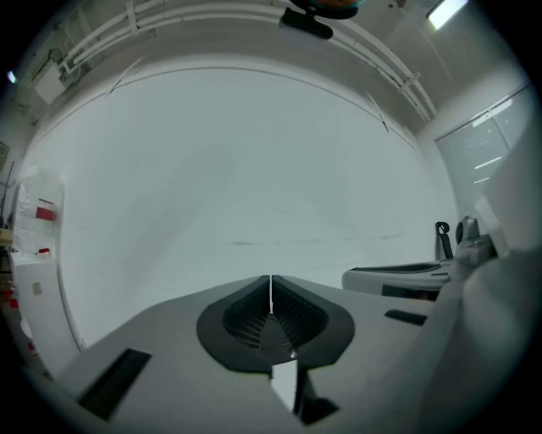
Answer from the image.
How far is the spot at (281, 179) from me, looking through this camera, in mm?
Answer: 442
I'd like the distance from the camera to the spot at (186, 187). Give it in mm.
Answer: 368
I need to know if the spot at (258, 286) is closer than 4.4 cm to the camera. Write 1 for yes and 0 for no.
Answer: 0
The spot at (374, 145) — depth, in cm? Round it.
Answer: 64
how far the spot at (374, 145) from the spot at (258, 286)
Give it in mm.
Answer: 1033
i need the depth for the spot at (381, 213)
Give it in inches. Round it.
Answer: 21
